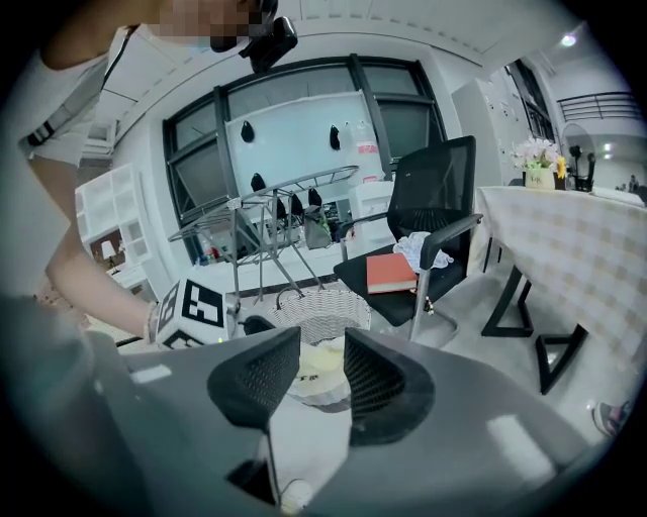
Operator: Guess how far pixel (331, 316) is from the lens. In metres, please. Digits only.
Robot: 0.65
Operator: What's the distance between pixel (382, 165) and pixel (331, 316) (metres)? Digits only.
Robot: 1.53
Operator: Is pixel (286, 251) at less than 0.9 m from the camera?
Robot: no
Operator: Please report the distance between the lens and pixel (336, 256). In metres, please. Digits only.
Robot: 1.42
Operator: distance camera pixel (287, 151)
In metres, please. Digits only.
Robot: 1.45
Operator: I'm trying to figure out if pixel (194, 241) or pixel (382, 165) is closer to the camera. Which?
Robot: pixel (382, 165)
